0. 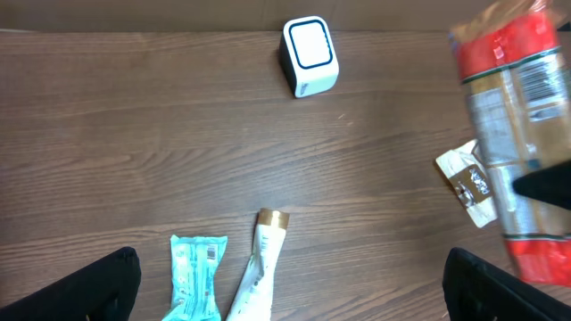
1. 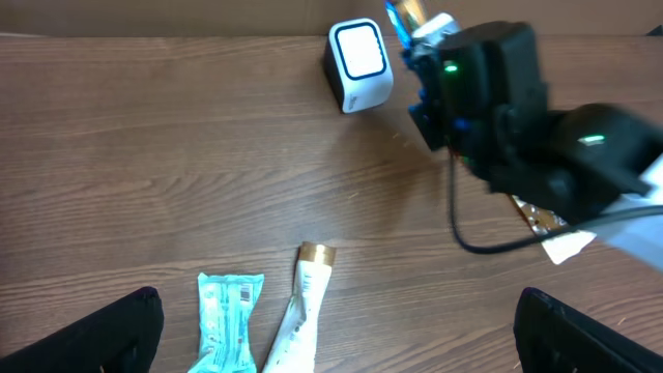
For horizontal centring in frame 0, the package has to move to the right.
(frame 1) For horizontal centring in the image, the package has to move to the right.
